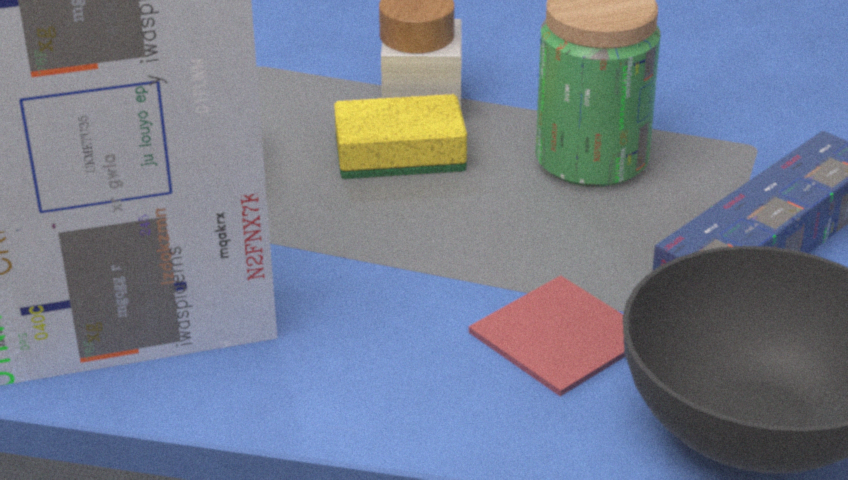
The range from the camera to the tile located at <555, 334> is 0.904 m.
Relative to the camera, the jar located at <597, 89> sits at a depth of 0.991 m.
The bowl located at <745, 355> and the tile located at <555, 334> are 0.109 m apart.
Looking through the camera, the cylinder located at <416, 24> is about 1.064 m away.
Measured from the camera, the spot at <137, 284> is 0.862 m away.
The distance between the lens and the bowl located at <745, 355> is 0.881 m.
